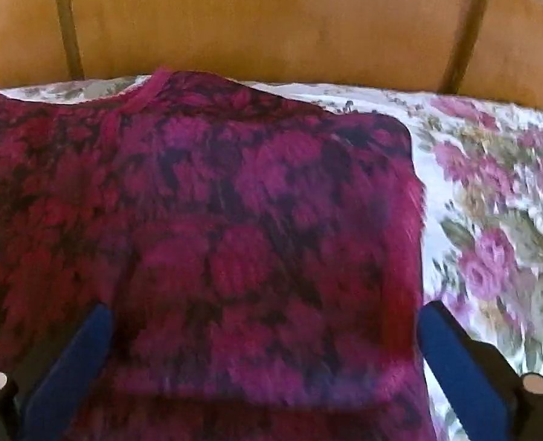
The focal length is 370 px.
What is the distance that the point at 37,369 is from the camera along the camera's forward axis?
0.068m

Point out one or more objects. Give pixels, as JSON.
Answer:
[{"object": "garment", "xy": [153, 234]}]

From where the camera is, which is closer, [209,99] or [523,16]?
[209,99]

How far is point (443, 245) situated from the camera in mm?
190

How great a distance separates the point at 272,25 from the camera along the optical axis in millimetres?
293

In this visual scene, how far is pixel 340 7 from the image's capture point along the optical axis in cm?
28.1

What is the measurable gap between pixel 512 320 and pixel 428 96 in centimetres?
22.5

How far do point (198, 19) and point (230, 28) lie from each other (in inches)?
1.16

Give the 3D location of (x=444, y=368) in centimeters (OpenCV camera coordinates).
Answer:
(4.9, 4.3, 9.3)

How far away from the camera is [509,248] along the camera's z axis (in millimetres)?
196

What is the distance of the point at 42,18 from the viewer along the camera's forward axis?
0.861ft

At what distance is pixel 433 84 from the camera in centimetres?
34.0

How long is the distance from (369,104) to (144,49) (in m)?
0.206

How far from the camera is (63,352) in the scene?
7.7cm

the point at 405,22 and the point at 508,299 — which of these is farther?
the point at 405,22

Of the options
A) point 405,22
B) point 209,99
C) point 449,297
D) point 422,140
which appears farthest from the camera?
point 405,22

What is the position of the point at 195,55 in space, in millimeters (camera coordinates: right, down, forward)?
(-69, -150, 311)

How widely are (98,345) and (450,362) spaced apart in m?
0.100
